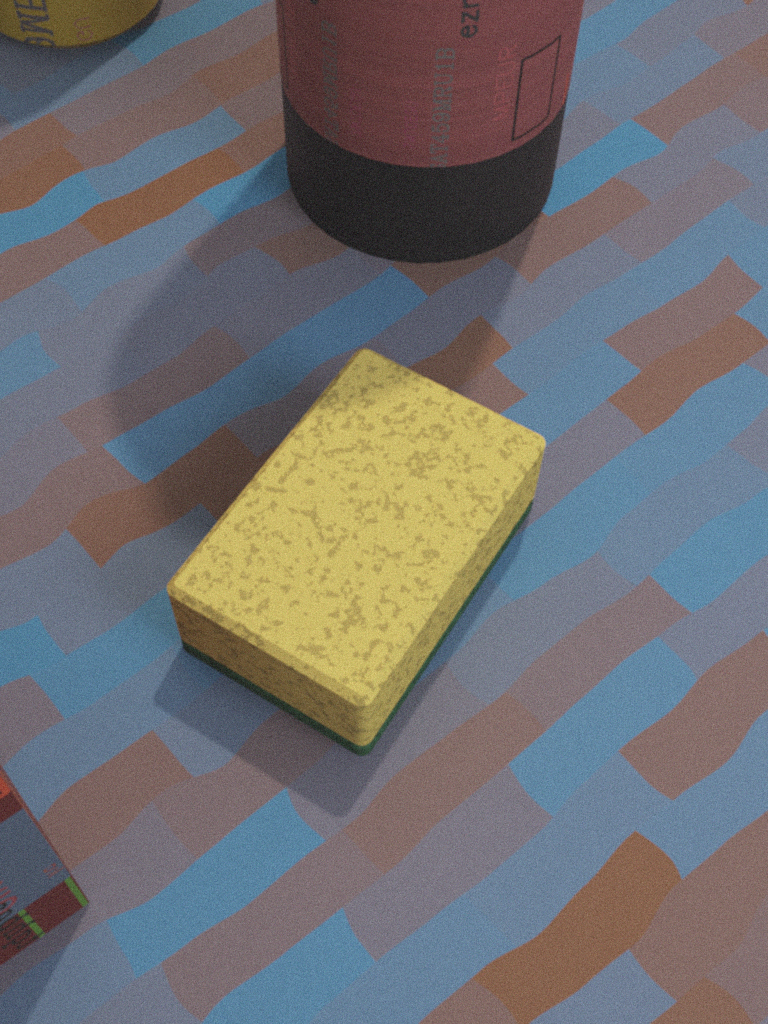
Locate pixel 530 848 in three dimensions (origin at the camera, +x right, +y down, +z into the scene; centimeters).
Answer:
(3.5, 8.0, 30.2)

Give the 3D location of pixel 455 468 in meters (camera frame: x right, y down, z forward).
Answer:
(0.018, -0.011, 0.317)

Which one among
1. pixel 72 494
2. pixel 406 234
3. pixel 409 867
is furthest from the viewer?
pixel 406 234

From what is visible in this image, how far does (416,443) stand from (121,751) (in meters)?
0.105

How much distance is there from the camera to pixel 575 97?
0.439m

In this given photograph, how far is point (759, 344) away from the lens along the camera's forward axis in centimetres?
38.3

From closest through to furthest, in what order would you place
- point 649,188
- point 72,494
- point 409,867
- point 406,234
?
point 409,867, point 72,494, point 406,234, point 649,188

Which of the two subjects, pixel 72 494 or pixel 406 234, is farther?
pixel 406 234

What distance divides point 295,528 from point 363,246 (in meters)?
0.126

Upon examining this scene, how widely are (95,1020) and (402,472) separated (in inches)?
5.67

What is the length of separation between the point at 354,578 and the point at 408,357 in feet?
0.329

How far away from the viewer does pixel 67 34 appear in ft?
1.431

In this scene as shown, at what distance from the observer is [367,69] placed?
0.339 metres

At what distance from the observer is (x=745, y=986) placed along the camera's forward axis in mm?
286

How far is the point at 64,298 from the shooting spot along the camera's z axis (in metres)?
0.389

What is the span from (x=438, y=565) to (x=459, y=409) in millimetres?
46

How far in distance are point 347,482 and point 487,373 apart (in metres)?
0.080

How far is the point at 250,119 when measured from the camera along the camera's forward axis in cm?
43.1

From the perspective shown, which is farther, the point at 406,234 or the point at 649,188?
the point at 649,188

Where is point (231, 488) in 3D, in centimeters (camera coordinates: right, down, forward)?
(-4.2, -0.7, 35.4)

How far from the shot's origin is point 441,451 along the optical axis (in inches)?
12.59

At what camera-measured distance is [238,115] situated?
1.416 ft
